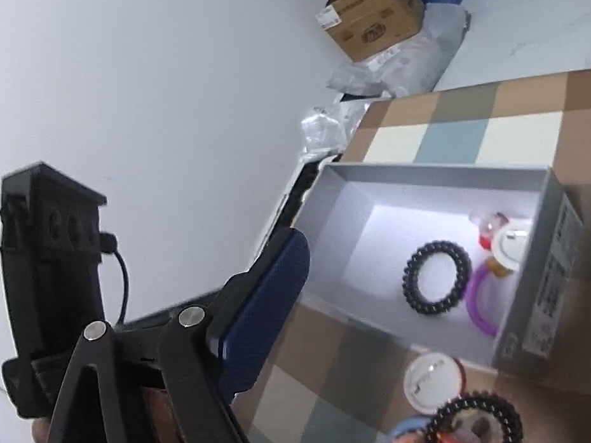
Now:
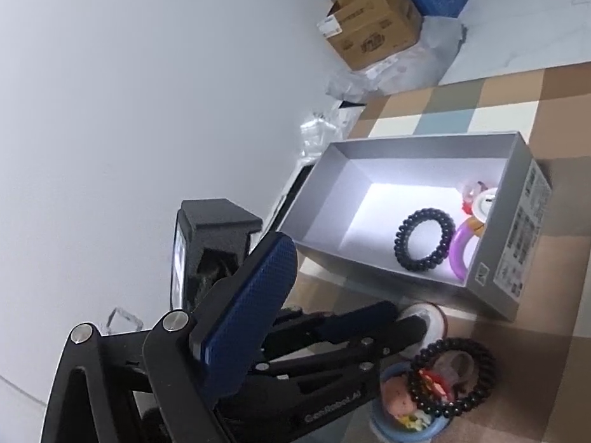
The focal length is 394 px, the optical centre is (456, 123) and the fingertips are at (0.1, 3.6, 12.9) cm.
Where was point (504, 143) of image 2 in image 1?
[532, 178]
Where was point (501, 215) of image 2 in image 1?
[531, 269]
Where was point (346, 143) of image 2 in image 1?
[344, 167]
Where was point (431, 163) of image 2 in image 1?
[444, 191]
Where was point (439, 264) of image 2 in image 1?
[454, 308]
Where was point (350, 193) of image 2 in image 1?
[351, 217]
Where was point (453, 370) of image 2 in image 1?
[474, 434]
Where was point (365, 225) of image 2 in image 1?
[368, 255]
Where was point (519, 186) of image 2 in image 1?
[550, 231]
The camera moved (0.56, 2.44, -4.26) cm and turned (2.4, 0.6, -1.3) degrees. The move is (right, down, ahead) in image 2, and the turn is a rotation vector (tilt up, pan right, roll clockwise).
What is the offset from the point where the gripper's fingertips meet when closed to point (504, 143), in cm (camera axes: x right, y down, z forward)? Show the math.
In image 1: (532, 178)
Lens distortion: small
With the camera's turn undone = (532, 178) rotated by (-2.4, -0.6, 1.3) degrees = (527, 196)
Disparity in y = 196 - 143 = 53 px
Pixels from centre = 196 - 123 = 73 px
Depth = (focal length * move down - pixels from centre * move ahead) / disparity = (394 * 2.44 - 73 * (-4.26)) / 53 = (961.36 - (-310.98)) / 53 = 1272.34 / 53 = 24.0 cm
Right of the camera = (x - centre x) * depth / focal length = (504 - 456) * 24.0 / 394 = 2.9 cm
Down from the camera = (y - centre y) * depth / focal length = (143 - 123) * 24.0 / 394 = 1.2 cm
Offset = (right, down, depth) - fingertips = (2.9, 1.2, 24.0) - (0.1, 3.6, 12.9) = (2.8, -2.4, 11.1) cm
Between the fingers? no
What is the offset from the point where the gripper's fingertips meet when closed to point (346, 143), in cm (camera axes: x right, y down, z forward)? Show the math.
In image 1: (344, 167)
Lens distortion: small
With the camera's turn undone = (344, 167) rotated by (-2.4, -0.6, 1.3) degrees = (338, 181)
Disparity in y = 181 - 143 = 38 px
Pixels from centre = 181 - 123 = 58 px
Depth = (focal length * move down - pixels from centre * move ahead) / disparity = (394 * 2.44 - 58 * (-4.26)) / 38 = (961.36 - (-247.08)) / 38 = 1208.44 / 38 = 31.8 cm
Right of the camera ~ -9.2 cm
Down from the camera ~ 1.7 cm
Offset = (right, down, depth) - fingertips = (-9.2, 1.7, 31.8) - (0.1, 3.6, 12.9) = (-9.3, -1.9, 18.9) cm
Between the fingers? no
